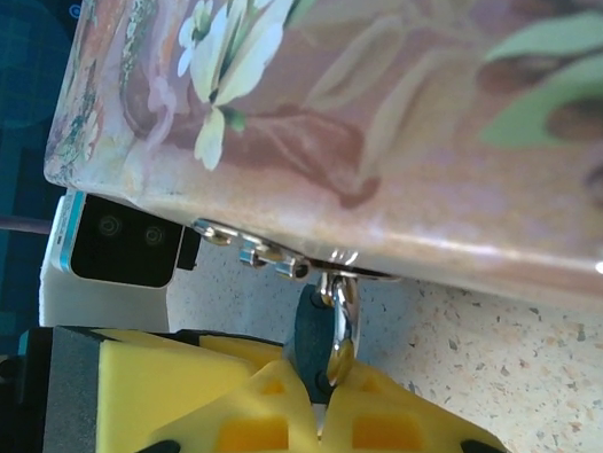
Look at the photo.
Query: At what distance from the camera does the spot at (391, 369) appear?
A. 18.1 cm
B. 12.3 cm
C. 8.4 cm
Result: A.
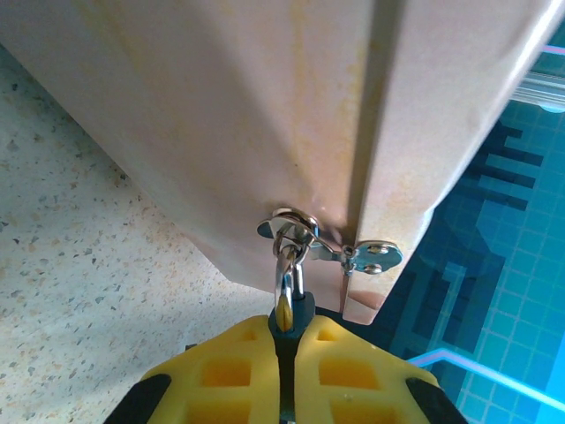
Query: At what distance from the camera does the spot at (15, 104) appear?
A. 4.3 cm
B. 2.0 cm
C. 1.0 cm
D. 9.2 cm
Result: D.
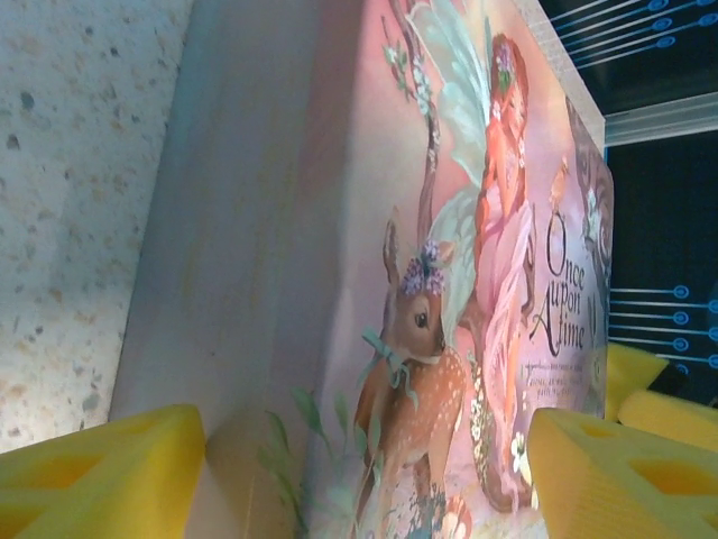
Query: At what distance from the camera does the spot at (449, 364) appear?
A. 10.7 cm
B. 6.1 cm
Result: A.
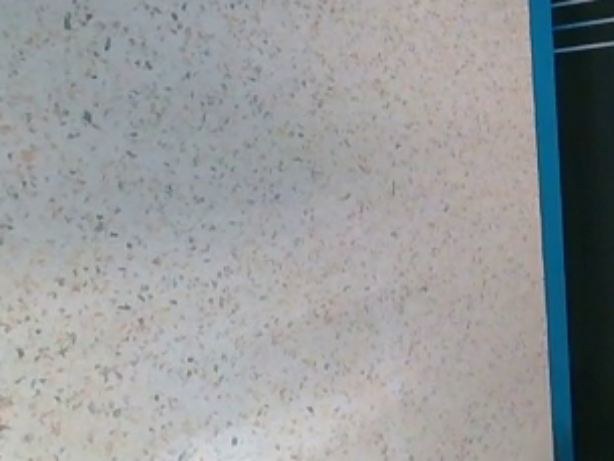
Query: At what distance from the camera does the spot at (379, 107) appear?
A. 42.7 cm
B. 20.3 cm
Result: A.
